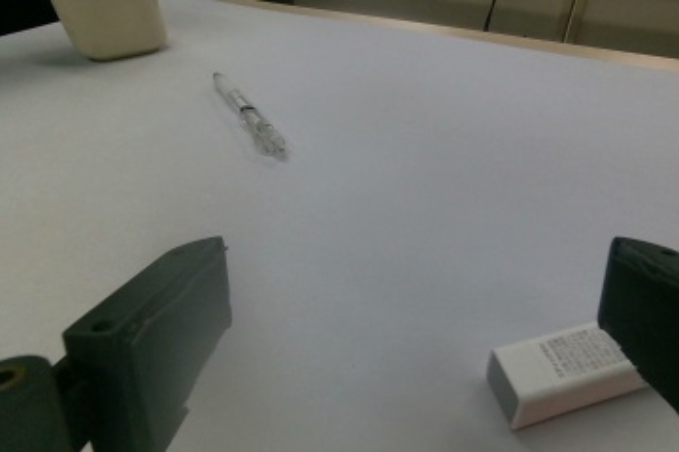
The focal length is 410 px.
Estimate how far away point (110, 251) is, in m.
0.194
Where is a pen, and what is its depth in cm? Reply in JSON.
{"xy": [270, 140], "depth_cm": 26.8}
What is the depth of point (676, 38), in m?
1.249
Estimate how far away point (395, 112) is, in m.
0.297
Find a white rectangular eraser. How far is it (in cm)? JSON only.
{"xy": [559, 371], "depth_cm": 12.3}
